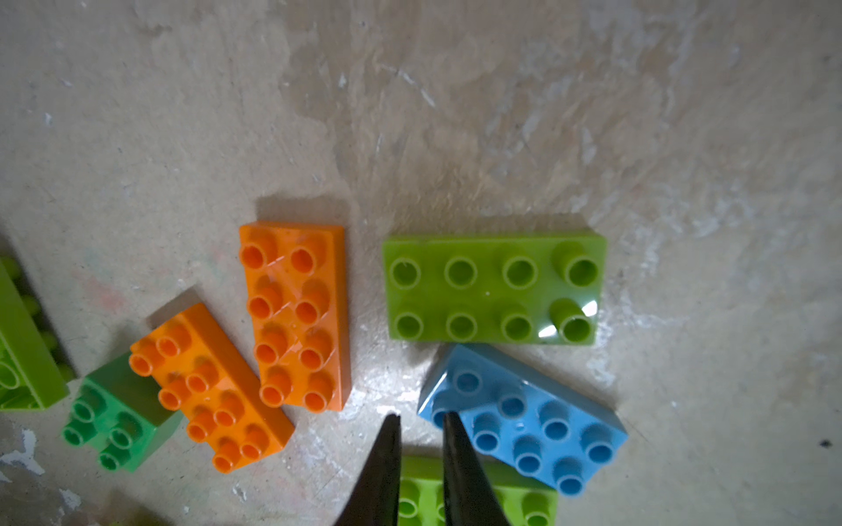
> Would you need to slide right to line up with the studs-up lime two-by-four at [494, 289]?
Yes
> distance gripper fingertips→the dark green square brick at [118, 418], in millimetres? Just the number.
119
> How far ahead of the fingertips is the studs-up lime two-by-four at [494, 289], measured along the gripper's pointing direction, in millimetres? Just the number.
12
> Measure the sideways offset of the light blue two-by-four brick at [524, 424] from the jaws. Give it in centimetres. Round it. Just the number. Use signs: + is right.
3
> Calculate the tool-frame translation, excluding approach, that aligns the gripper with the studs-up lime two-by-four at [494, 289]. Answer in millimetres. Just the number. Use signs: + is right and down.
(21, -42)
